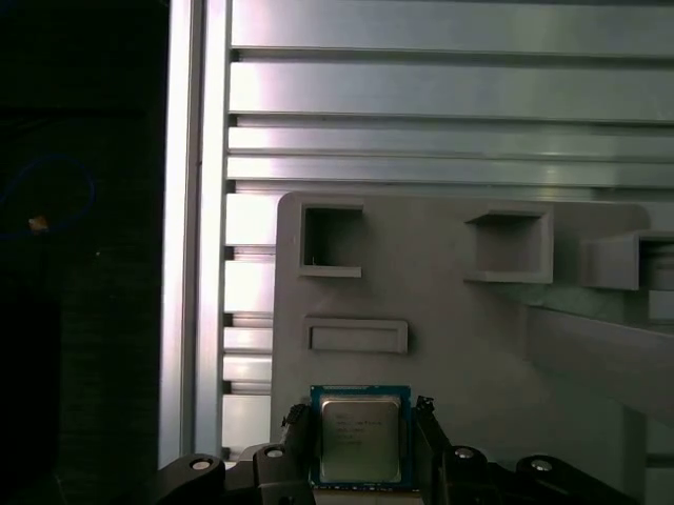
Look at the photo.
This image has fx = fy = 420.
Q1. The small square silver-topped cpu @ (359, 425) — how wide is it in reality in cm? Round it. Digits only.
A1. 3

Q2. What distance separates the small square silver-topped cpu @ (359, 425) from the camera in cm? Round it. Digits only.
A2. 15

